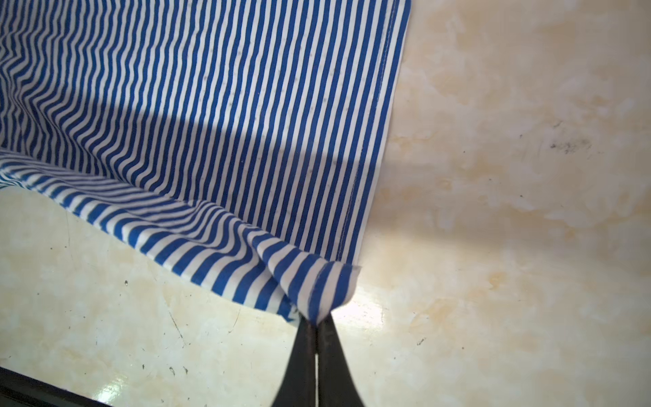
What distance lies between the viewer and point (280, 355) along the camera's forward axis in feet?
0.66

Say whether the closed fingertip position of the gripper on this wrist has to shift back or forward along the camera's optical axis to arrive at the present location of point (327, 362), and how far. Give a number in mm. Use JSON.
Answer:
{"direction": "back", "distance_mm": 28}

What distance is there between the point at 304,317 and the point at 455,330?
156 mm

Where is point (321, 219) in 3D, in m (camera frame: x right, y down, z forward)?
(0.004, 0.020, 0.191)

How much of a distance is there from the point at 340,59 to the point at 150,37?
178 millimetres

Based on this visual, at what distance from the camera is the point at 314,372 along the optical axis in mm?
65

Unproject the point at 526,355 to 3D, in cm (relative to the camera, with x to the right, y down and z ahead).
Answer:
(15.9, 11.5, 17.3)

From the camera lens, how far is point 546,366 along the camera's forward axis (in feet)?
0.56

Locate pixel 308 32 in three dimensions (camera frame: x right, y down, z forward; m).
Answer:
(-0.007, -0.127, 0.192)

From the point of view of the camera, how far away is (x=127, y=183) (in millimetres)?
213

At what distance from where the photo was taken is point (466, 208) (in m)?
0.18

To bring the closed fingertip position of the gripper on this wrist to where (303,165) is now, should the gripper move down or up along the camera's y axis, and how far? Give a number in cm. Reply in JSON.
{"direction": "up", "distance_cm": 7.3}

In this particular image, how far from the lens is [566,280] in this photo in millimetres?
168

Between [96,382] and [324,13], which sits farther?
[96,382]

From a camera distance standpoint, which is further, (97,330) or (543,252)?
(97,330)

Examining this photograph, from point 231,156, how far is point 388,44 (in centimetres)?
15.7

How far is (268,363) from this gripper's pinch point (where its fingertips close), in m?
0.15

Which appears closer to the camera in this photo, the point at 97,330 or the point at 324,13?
the point at 324,13

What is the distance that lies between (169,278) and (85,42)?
229mm

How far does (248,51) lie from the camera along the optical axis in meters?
0.20

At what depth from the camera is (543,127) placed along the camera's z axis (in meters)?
0.17

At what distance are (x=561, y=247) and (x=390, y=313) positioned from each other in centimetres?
13.4

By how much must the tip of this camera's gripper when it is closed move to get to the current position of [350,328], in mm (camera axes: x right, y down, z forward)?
(30, 56, 97)

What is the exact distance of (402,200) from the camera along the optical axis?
0.605 ft

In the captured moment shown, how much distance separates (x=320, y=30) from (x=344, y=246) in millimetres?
170
